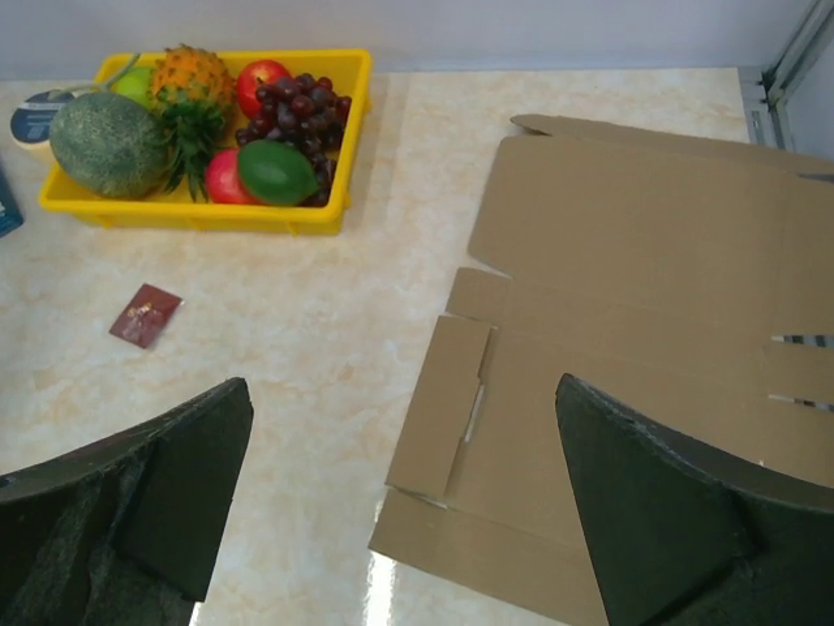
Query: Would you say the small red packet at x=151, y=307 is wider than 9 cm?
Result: No.
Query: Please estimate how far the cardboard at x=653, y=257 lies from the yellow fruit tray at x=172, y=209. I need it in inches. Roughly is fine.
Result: 21 in.
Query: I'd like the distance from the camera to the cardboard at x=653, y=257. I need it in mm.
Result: 540 mm.
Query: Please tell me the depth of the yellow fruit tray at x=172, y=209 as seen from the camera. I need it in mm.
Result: 564 mm.
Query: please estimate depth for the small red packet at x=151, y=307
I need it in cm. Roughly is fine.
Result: 59 cm.
